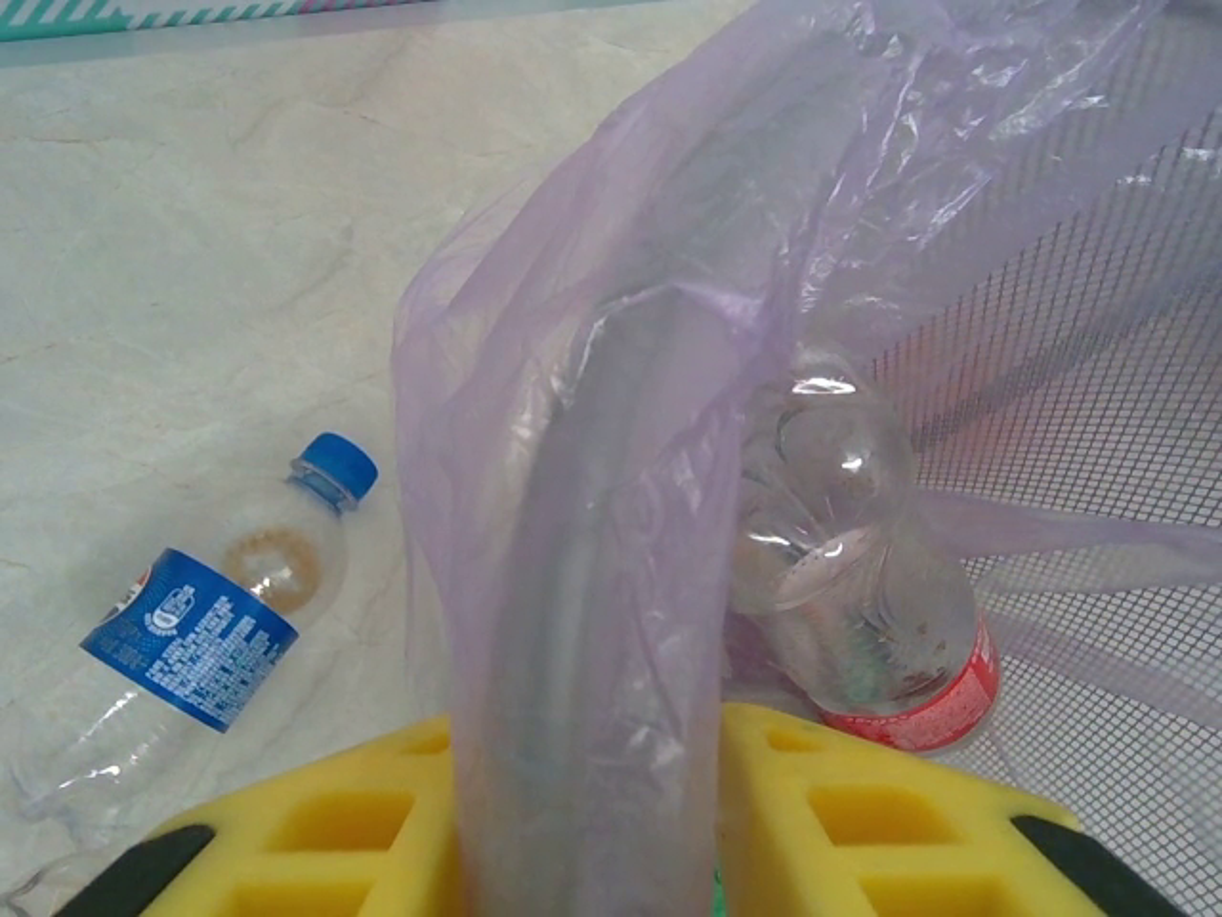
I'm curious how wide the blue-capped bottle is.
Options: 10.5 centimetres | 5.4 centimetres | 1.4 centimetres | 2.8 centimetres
5.4 centimetres
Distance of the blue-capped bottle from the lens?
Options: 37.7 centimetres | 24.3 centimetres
24.3 centimetres
